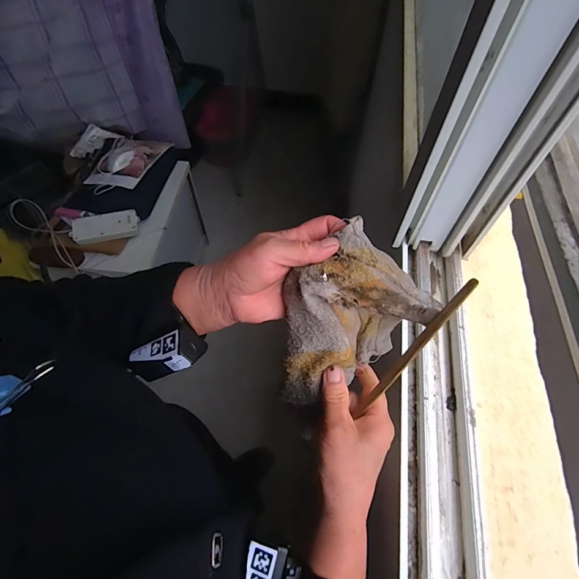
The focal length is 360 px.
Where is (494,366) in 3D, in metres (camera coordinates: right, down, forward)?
(0.238, 0.089, 0.413)

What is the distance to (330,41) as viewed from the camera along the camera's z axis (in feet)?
5.43

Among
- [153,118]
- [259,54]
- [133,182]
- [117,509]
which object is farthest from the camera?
[259,54]

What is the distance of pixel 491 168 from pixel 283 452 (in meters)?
1.14

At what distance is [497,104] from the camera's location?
0.985ft

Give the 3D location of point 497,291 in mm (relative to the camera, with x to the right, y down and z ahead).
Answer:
(276, 2, 471)

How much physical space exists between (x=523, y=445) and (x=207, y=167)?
1878mm

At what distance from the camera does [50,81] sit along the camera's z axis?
120.0 centimetres

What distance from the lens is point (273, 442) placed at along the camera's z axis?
1266 millimetres

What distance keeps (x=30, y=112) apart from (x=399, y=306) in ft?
5.07

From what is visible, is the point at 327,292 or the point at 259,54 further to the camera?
the point at 259,54

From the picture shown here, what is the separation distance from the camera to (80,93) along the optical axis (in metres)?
1.27

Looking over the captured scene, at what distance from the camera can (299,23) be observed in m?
1.64

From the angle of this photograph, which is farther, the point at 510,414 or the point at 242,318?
the point at 510,414

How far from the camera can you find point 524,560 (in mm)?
324

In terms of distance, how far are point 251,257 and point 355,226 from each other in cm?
9.1

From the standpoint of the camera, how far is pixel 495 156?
34.2 centimetres

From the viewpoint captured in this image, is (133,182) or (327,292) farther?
(133,182)

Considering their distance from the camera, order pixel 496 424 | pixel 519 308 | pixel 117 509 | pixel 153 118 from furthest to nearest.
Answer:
pixel 153 118
pixel 519 308
pixel 496 424
pixel 117 509

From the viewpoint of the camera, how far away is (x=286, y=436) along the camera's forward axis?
49.89 inches

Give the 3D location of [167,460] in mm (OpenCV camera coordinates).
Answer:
(-104, 145, 302)

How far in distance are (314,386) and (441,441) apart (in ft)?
0.50

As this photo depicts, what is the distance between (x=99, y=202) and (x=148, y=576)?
3.526 ft
